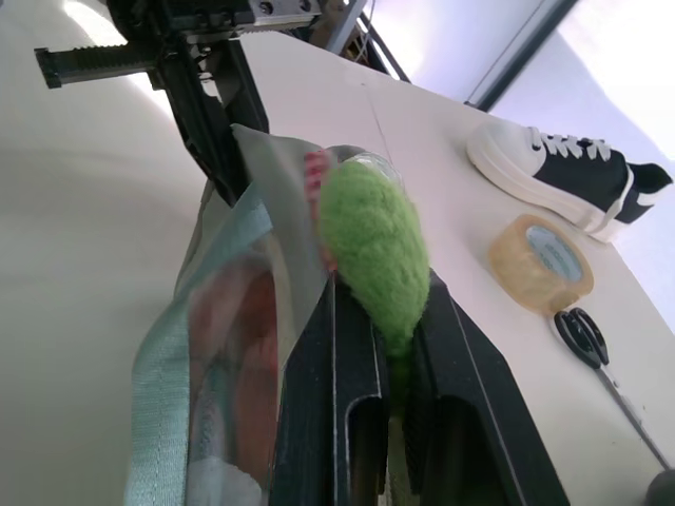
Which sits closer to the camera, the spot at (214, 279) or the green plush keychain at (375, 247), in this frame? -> It looks like the green plush keychain at (375, 247) is nearer.
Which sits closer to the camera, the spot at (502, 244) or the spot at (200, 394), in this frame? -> It looks like the spot at (200, 394) is nearer.
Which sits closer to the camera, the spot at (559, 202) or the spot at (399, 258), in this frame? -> It looks like the spot at (399, 258) is nearer.
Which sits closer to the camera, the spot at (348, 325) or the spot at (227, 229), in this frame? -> It looks like the spot at (348, 325) is nearer.
